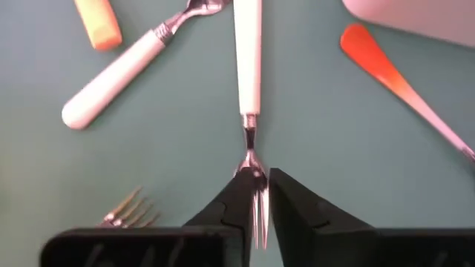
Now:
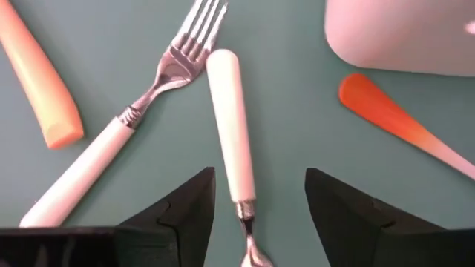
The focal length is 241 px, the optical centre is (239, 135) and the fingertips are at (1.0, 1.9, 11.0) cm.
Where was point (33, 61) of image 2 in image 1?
out of view
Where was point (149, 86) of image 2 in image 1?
[183, 9]
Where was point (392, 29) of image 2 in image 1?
out of view
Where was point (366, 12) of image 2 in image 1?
out of view
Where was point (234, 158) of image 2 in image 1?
[247, 73]
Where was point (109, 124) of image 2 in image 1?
[145, 35]
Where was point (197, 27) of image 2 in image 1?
out of view
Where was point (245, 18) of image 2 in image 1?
out of view
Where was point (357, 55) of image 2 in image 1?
[360, 5]
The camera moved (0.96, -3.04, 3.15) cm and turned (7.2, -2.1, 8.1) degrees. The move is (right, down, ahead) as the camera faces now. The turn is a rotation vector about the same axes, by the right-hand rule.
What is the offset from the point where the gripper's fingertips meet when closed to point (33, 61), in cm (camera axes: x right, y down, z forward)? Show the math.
In image 1: out of view, so can't triangulate
Estimated depth ≈ 13.6 cm
Right of the camera ≈ -11.8 cm
Down from the camera ≈ -4.3 cm
Offset = (right, down, depth) - fingertips = (-11.8, -4.3, 13.6) - (1.0, 1.9, 11.0) = (-12.8, -6.2, 2.6) cm
Between the fingers? no
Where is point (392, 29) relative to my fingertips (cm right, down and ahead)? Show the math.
In image 1: out of view, so can't triangulate
Estimated depth ≈ 9.0 cm
Right of the camera = (x - centre x) × depth / focal length = (392 - 239) × 9.0 / 241 = 5.7 cm
Down from the camera = (y - centre y) × depth / focal length = (29 - 135) × 9.0 / 241 = -4.0 cm
Offset = (right, down, depth) - fingertips = (5.7, -4.0, 9.0) - (1.0, 1.9, 11.0) = (4.7, -5.9, -2.0) cm
Between the fingers? no
